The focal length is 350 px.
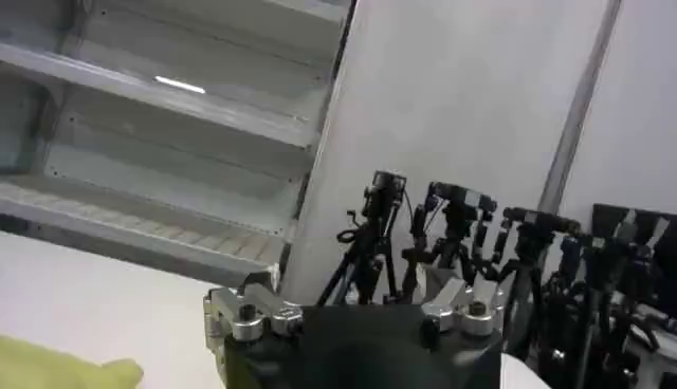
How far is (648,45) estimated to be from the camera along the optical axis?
5.126 ft

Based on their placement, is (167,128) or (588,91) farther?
(588,91)

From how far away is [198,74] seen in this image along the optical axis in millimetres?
1243

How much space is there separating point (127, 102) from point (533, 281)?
1.506 meters

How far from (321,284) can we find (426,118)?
32.37 inches

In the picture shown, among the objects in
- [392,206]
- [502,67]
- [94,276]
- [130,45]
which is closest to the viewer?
[94,276]

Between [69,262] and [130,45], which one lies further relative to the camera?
[130,45]

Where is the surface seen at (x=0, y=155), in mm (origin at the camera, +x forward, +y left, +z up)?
(1082, 1065, 141)

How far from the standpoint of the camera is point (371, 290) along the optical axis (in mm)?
964

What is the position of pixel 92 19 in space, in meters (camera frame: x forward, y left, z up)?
(1.203, 0.868, 0.630)

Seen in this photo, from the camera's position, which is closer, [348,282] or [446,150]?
[348,282]

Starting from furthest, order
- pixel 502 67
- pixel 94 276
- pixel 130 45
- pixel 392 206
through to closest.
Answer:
1. pixel 502 67
2. pixel 130 45
3. pixel 392 206
4. pixel 94 276

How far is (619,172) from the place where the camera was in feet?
5.271

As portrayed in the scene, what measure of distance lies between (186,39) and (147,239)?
2.458 feet

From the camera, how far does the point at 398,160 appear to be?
148.4 cm

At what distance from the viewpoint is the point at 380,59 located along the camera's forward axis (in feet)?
4.720

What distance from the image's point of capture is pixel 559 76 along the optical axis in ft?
4.989

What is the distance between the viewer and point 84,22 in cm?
119.8

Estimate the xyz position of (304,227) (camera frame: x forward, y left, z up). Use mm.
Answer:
(1385, 152, -104)

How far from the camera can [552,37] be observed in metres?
1.502

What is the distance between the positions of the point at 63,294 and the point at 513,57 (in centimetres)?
168.7

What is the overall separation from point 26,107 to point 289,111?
0.843 meters

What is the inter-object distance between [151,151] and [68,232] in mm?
387
